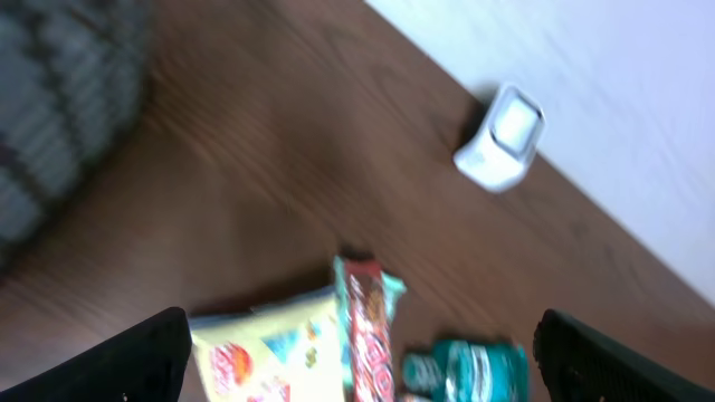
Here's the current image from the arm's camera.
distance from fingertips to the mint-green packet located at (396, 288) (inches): 13
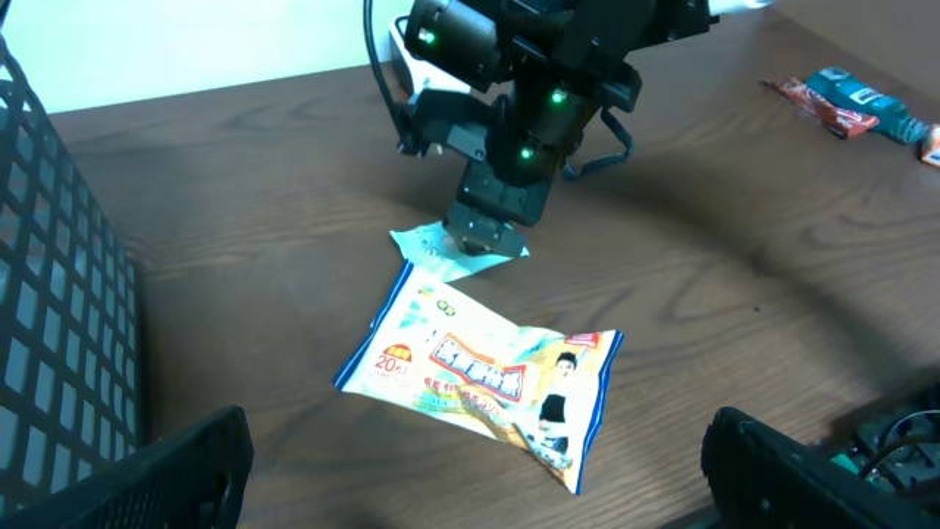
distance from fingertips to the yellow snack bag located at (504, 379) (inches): 13
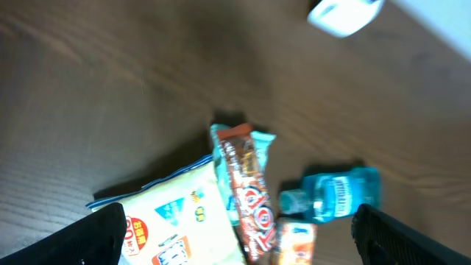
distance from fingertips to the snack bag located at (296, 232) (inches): 10
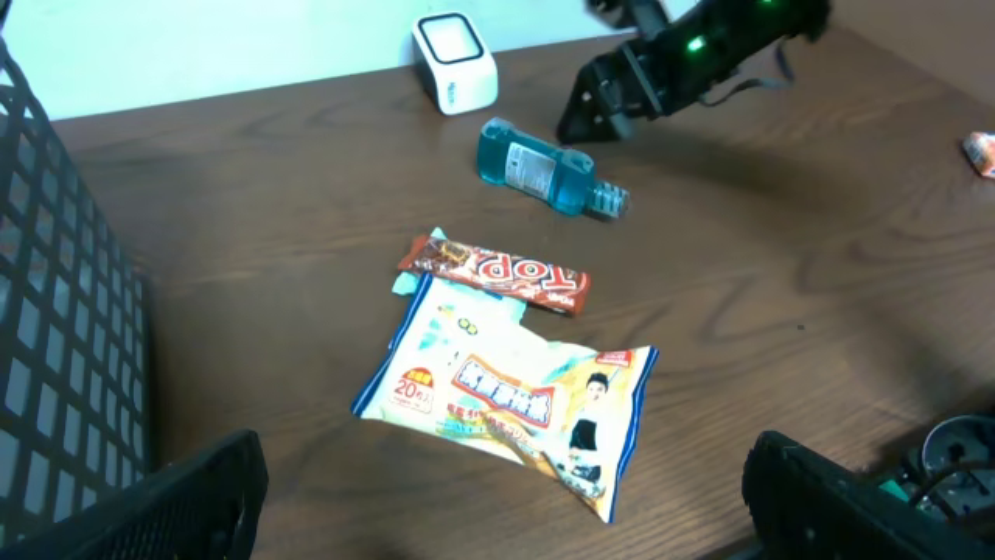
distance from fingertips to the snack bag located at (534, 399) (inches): 12
